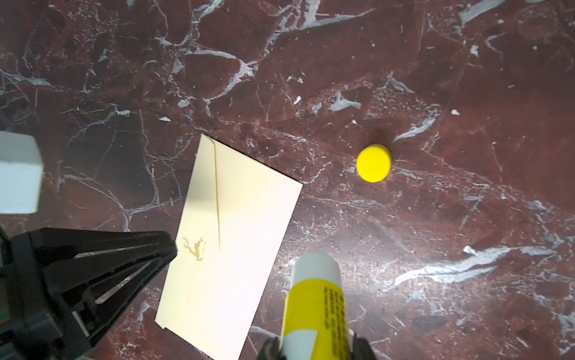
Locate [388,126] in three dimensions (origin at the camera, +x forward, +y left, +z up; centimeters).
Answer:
(21.1, -7.8, 3.8)

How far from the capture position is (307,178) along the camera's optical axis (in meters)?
0.244

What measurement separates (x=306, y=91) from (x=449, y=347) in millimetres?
228

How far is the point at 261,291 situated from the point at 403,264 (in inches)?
5.50

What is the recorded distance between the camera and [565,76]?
163 millimetres

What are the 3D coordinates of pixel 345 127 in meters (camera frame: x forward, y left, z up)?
(0.224, -0.048, 0.039)

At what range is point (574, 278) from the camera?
0.173m

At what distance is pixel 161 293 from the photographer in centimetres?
34.0

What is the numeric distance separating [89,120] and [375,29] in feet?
1.054

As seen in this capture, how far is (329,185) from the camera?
0.237 metres

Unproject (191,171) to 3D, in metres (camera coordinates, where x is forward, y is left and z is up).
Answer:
(0.295, 0.095, 0.007)

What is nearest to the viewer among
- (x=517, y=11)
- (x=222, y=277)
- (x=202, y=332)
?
(x=517, y=11)

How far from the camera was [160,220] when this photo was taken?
0.323 metres

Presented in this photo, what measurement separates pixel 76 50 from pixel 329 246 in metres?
0.336

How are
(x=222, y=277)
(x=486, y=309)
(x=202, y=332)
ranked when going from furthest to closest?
1. (x=202, y=332)
2. (x=222, y=277)
3. (x=486, y=309)

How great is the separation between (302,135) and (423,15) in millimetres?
118

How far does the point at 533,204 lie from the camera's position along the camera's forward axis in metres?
0.178

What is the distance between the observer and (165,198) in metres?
0.315

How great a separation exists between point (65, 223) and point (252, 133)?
0.301m

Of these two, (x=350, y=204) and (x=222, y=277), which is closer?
(x=350, y=204)

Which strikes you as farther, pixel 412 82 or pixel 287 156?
pixel 287 156

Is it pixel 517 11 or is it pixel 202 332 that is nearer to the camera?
pixel 517 11

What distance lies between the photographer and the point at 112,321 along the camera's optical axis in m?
0.196
